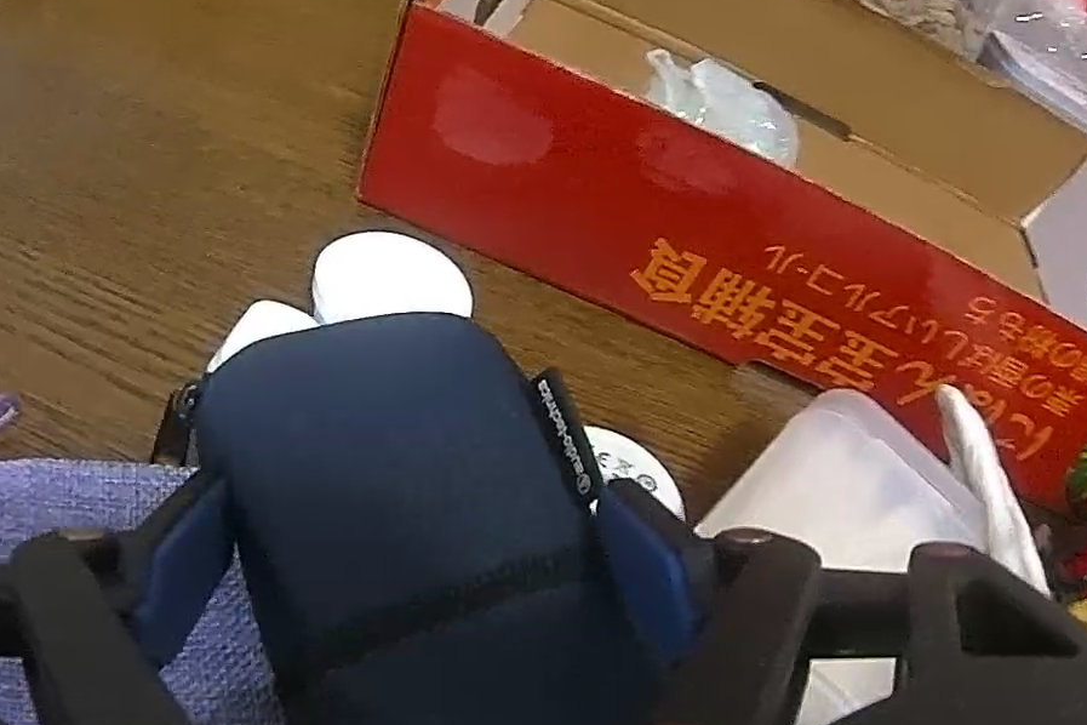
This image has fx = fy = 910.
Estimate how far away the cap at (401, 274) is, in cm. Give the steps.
Physical size ≈ 4.0 cm
Opposite edges: (313, 279), (461, 271)
Size in the image = √((461 - 313)² + (279 - 271)²) = 148 px
Distance from the camera = focal length · physical size / size in the image = 910 · 4.0 / 148 = 24.6 cm
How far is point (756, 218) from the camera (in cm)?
23.4
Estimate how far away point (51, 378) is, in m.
0.202
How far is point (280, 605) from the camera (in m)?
0.135
